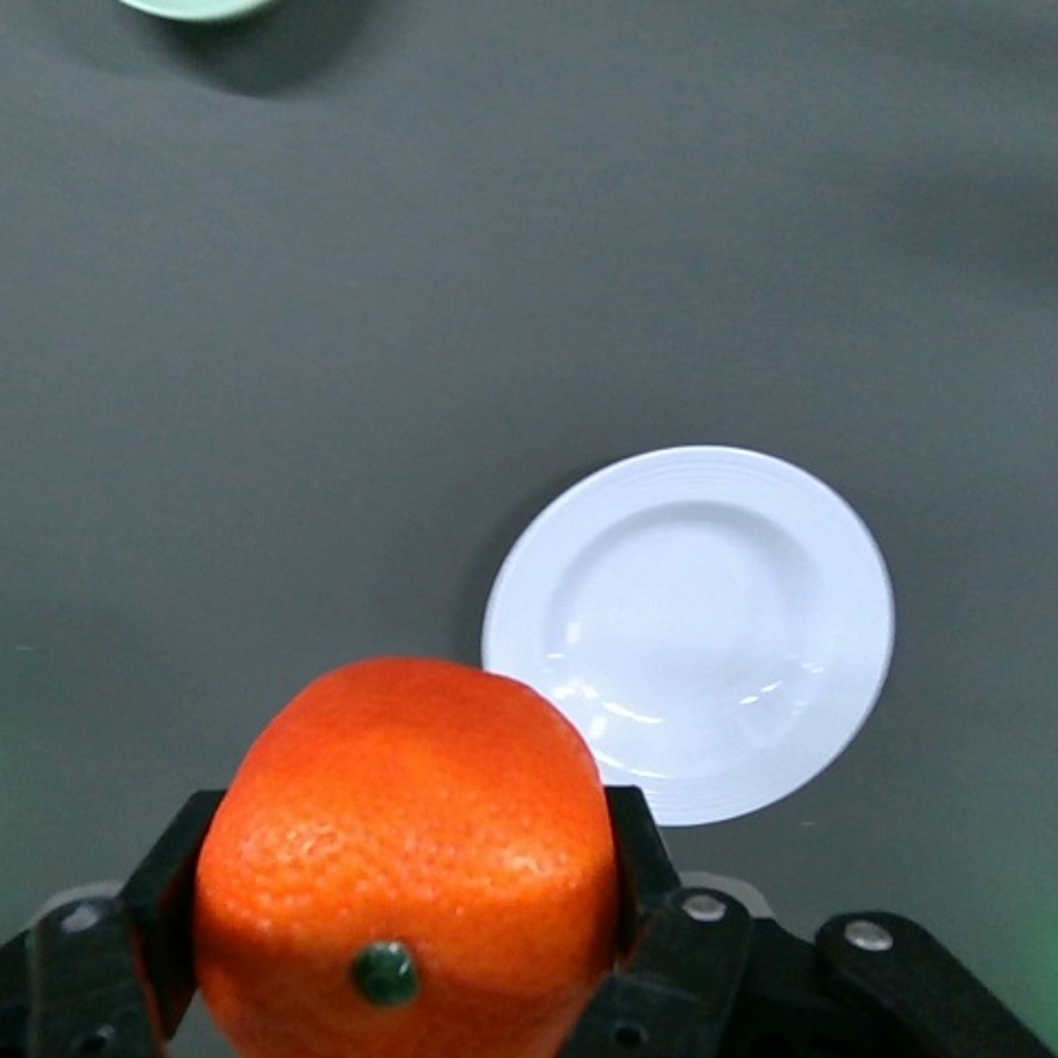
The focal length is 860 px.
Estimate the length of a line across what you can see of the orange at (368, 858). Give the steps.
Physical size ≈ 6.0 cm
Edges: (201, 858), (613, 858)
Apparent size = 613 - 201 = 412 px
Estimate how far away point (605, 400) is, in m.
0.457
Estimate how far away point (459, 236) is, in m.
0.433
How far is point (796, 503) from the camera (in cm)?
44.4
